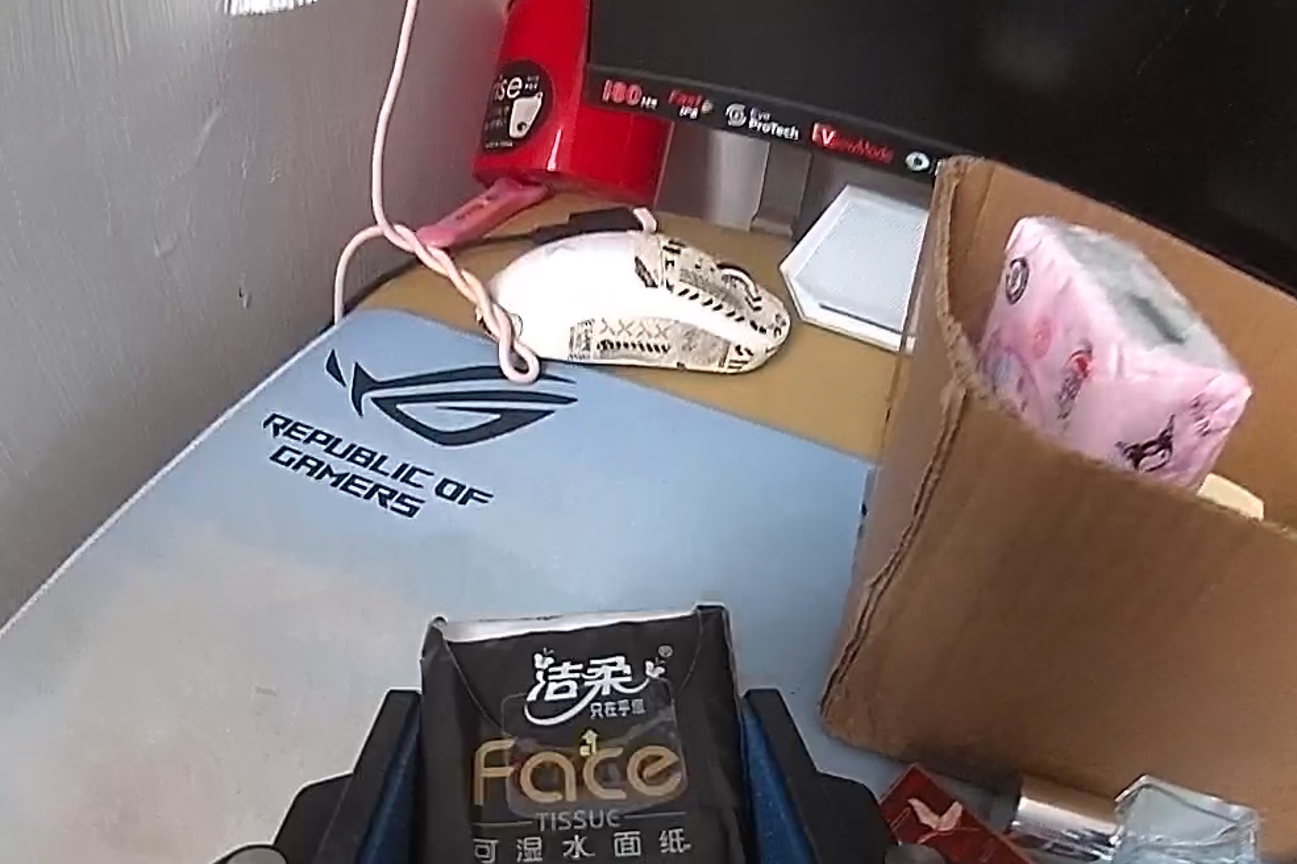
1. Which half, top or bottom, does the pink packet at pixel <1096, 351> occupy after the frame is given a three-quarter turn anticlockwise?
bottom
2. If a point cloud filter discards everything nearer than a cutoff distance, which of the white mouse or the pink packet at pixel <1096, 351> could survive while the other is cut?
the white mouse
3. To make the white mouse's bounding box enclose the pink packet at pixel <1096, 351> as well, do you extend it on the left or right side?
right
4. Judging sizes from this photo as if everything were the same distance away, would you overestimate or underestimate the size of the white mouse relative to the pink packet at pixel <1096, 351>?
underestimate
